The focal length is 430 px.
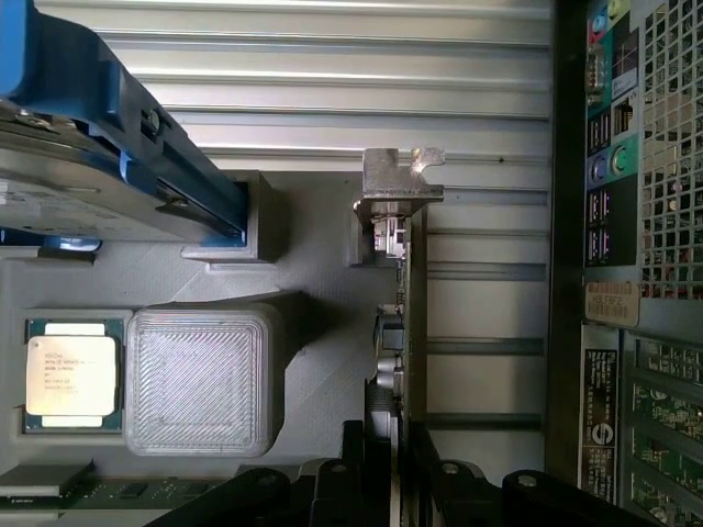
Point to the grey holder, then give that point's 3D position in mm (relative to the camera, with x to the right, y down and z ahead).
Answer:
(320, 275), at (-15, 3, 218)

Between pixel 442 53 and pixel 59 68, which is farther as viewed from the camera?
pixel 442 53

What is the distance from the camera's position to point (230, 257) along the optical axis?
0.184 meters

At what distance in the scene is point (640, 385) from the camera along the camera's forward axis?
19.2 cm

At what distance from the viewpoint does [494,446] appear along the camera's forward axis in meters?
0.223

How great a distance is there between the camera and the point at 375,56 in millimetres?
229

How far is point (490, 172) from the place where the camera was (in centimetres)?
22.8

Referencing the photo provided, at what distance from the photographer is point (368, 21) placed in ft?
0.754

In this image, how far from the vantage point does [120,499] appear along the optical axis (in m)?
0.195

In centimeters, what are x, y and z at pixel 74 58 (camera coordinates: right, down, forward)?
(-4.4, -3.3, 6.7)

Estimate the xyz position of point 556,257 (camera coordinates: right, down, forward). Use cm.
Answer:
(10.0, -0.5, 20.9)

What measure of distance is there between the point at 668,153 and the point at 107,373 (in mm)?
251

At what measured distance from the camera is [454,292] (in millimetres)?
226

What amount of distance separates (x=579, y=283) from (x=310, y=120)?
15.9 centimetres

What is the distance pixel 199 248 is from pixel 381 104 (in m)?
0.121

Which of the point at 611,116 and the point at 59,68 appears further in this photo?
the point at 611,116

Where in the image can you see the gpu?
[404,317]

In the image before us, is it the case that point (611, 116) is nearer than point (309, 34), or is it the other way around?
point (611, 116)

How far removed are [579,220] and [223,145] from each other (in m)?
0.184
